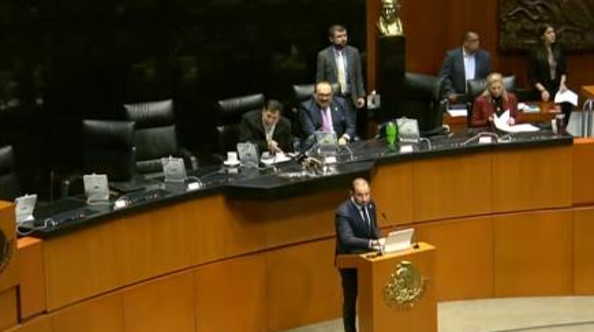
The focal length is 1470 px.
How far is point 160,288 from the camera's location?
401 inches

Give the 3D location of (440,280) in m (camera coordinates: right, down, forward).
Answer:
(1.12, 0.90, 11.54)

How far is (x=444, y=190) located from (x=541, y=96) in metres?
3.15

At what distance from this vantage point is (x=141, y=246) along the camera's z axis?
10.00 m

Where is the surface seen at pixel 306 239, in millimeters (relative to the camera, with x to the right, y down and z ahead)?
(71, 546, 10884)

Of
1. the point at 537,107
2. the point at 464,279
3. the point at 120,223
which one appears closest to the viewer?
the point at 120,223

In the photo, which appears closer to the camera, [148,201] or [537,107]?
[148,201]

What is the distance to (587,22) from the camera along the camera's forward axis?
15120 mm

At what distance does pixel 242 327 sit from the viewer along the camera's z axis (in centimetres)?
1077

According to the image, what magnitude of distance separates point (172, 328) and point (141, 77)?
3.02 metres

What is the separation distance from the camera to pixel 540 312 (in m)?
11.3

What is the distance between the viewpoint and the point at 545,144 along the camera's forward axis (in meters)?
11.4

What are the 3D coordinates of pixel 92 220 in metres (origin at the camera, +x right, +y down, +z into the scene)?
(-1.33, 0.36, 9.57)

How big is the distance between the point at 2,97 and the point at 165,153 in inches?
53.7

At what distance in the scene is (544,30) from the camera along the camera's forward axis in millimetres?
14923

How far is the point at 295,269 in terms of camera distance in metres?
10.9

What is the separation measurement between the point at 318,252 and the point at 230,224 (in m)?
0.80

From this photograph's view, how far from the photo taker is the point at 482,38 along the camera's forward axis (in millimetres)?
15116

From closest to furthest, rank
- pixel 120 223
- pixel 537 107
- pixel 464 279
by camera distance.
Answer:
pixel 120 223
pixel 464 279
pixel 537 107

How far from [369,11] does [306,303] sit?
455cm

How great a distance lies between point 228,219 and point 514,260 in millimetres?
2481

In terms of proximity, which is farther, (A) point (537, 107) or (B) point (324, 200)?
(A) point (537, 107)
